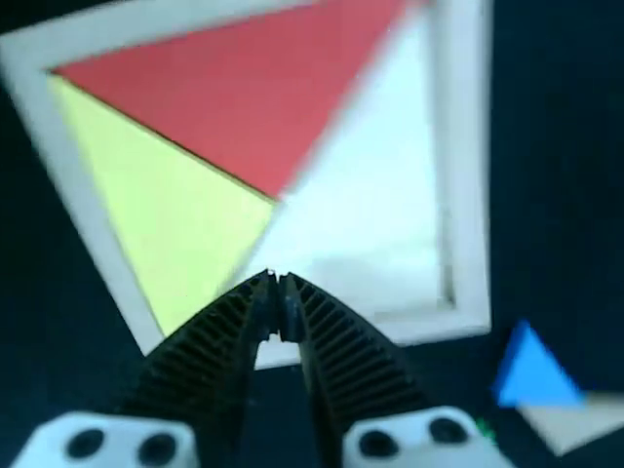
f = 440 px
range delta the red triangle @ (249, 93) minus the spot at (35, 448)	5.5 centimeters
range delta the spot at (294, 375) minus the spot at (410, 395)	8.5 centimeters
